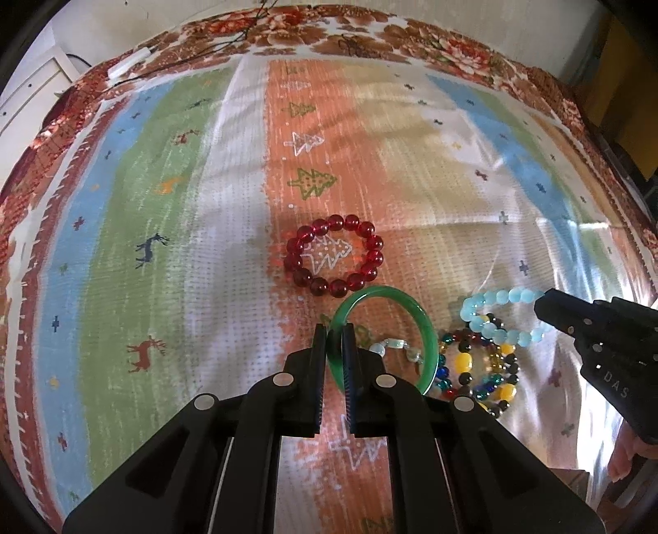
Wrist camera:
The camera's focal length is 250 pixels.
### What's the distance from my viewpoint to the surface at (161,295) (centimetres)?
15.2 cm.

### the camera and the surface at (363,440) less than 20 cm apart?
Yes.

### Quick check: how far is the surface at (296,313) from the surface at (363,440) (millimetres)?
95 mm.

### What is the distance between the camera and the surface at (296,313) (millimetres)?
164 mm.

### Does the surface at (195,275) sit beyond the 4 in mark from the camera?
Yes.

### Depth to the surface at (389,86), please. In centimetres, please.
32.1 cm.

